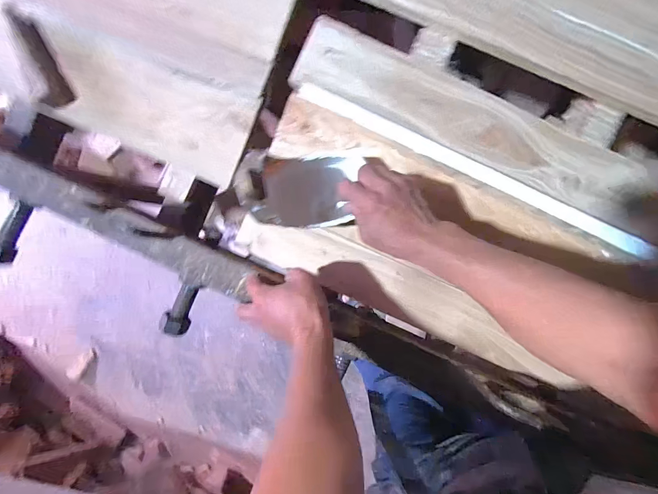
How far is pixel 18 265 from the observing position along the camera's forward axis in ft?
4.603

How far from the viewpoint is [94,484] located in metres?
1.433

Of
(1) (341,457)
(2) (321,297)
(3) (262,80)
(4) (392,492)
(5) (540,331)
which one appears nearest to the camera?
(1) (341,457)

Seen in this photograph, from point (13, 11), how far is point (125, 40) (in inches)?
6.91

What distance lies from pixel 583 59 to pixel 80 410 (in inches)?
77.79

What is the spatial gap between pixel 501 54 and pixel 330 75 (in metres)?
0.280

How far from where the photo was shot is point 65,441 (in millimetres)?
1586

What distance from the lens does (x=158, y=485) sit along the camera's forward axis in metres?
1.323

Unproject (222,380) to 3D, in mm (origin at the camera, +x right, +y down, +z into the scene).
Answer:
(-437, 550, 1344)

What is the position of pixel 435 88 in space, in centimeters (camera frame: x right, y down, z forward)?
(16.7, -24.8, 50.9)

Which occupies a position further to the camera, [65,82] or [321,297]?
[65,82]

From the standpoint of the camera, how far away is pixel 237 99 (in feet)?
1.776

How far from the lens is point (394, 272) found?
0.531 m

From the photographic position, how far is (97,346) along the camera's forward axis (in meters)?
1.405

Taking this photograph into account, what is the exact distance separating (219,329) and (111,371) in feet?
1.693

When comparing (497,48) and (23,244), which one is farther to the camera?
(23,244)

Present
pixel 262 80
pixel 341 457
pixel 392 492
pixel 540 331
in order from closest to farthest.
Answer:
pixel 341 457 < pixel 540 331 < pixel 392 492 < pixel 262 80

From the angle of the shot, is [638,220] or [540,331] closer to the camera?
[540,331]

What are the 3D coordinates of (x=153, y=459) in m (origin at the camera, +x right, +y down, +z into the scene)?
(-0.723, 0.877, 1.350)

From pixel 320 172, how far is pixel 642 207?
506mm

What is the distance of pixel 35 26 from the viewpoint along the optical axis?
562 millimetres

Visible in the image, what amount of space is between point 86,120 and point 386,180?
0.557 m

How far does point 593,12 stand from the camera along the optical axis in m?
0.501
